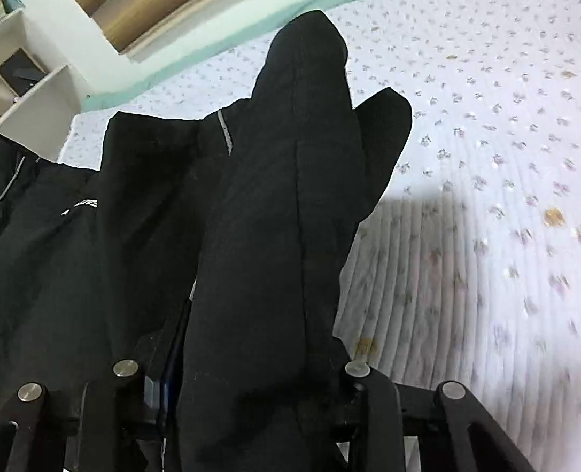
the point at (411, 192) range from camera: 12.3 inches.
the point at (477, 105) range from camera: 12.9 inches.
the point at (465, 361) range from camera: 8.0 inches.
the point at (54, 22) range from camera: 33.1 inches.
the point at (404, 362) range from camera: 8.8 inches.
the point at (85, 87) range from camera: 44.0 inches.
